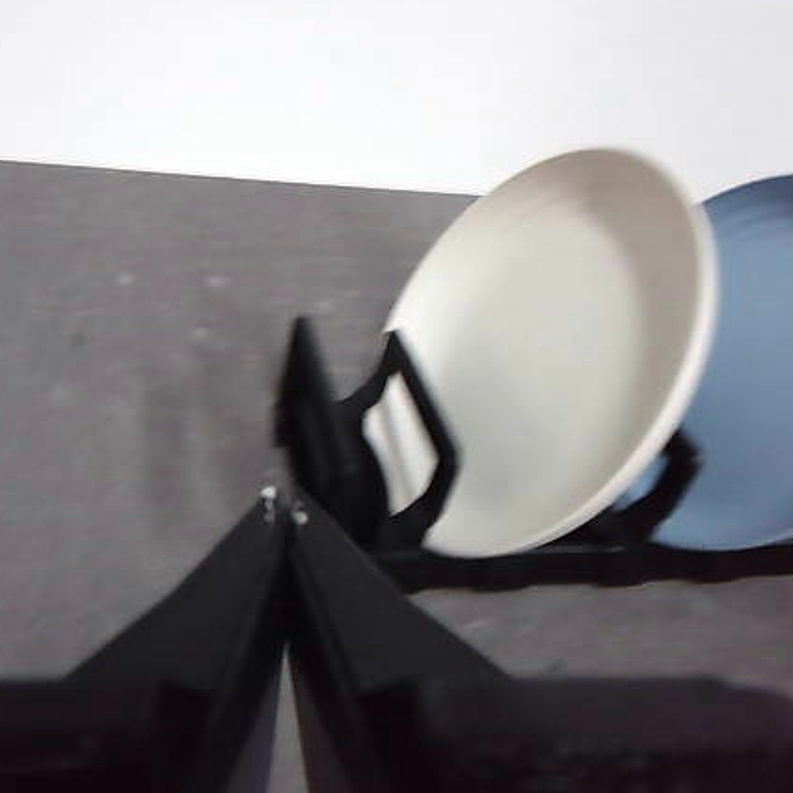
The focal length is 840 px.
Prompt: Do I correct left or right to get aligned with the light blue plate at (777, 416)? Reply in plain English.
Response: Right.

Prompt: How far away does the light blue plate at (777, 416) sit from the point where this was shot? A rough figure will do. Reply in plain English.
Response: About 41 centimeters.

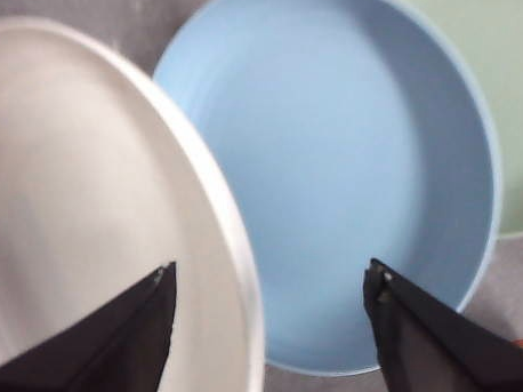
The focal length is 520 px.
Prompt: Do I correct left or right to get aligned with the light blue plate at (346, 127)? Reply in plain English.
Response: Right.

Prompt: How far away does the light blue plate at (346, 127) sit from the point where this was shot? A rough figure will do. Reply in plain English.
Response: About 27 centimeters.

